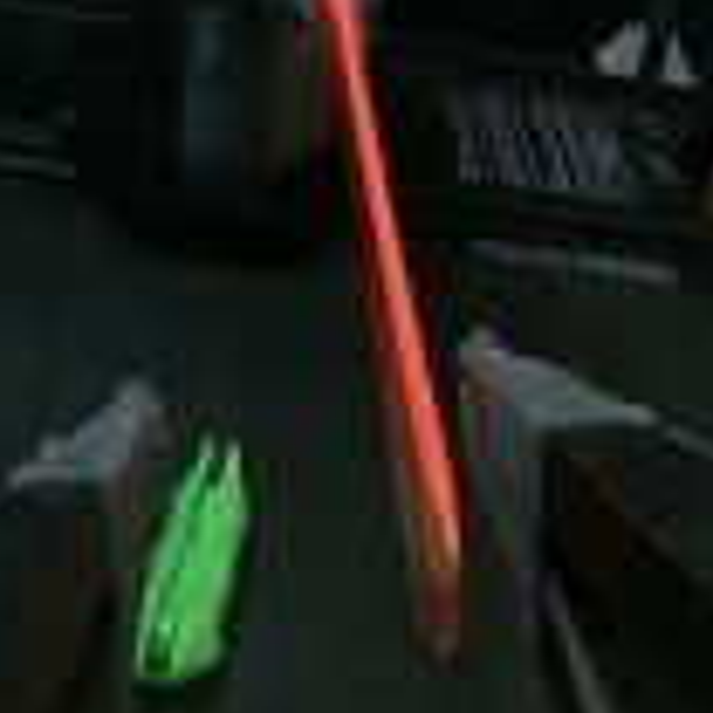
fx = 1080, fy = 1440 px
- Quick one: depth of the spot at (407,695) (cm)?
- I'd estimate 44.4 cm.
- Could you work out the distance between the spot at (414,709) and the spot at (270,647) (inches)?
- About 2.4 in apart.
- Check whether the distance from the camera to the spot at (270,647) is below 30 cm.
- no
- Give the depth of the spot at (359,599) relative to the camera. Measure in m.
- Close to 0.472 m.
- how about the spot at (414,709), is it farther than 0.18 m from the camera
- yes
